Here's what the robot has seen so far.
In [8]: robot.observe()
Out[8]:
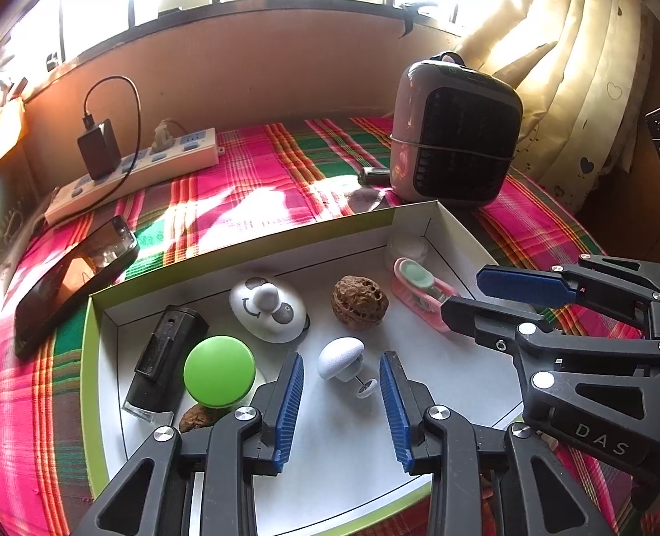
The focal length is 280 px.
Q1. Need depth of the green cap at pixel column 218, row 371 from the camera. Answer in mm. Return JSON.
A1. {"result_mm": 104}

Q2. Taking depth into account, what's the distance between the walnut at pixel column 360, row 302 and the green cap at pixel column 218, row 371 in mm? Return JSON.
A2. {"result_mm": 75}

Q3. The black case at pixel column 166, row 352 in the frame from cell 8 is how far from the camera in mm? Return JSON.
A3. {"result_mm": 116}

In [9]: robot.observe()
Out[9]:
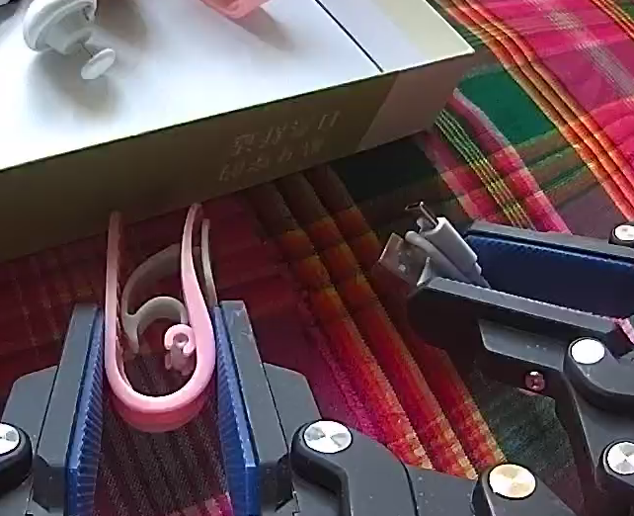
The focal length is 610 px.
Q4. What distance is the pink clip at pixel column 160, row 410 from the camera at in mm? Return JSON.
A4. {"result_mm": 104}

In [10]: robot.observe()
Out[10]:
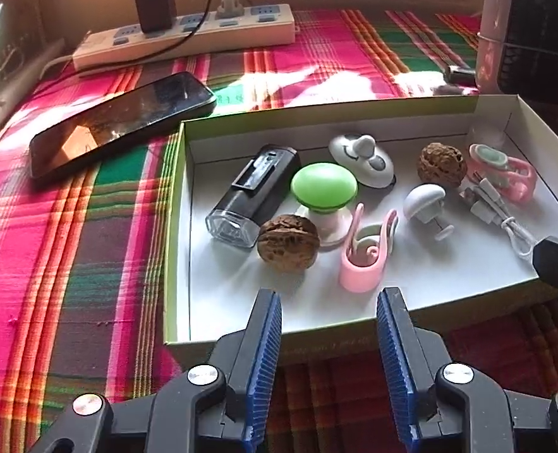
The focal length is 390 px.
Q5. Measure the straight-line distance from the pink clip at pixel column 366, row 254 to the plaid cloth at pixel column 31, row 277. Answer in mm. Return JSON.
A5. {"result_mm": 198}

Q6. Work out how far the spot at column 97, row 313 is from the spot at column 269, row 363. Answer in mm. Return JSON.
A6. {"result_mm": 131}

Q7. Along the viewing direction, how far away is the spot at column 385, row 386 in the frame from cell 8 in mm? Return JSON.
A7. {"result_mm": 102}

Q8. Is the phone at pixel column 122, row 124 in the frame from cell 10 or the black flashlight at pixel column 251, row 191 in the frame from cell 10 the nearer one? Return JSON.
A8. {"result": "black flashlight"}

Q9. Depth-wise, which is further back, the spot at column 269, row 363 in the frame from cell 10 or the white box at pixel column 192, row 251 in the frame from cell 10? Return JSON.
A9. {"result": "white box at pixel column 192, row 251 in the frame from cell 10"}

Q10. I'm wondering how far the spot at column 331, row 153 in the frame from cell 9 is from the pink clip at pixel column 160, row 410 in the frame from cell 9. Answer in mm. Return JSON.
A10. {"result_mm": 99}

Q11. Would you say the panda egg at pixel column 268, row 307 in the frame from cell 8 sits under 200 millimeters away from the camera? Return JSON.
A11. {"result": true}

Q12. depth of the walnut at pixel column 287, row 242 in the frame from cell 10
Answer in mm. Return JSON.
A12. {"result_mm": 182}

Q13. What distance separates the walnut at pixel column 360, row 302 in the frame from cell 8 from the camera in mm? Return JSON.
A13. {"result_mm": 137}

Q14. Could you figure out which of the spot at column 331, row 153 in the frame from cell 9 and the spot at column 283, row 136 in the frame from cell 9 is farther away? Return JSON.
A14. {"result": "spot at column 331, row 153 in the frame from cell 9"}

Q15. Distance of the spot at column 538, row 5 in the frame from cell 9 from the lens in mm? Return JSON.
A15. {"result_mm": 299}

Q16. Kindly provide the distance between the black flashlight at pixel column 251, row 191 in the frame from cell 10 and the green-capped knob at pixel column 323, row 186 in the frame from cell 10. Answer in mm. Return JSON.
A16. {"result_mm": 38}

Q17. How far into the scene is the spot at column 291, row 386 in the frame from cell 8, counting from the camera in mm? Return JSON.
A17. {"result_mm": 93}

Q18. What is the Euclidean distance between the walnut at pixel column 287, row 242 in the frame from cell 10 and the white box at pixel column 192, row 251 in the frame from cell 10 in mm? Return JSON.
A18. {"result_mm": 57}

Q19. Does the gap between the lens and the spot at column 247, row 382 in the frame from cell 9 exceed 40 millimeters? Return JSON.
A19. {"result": true}

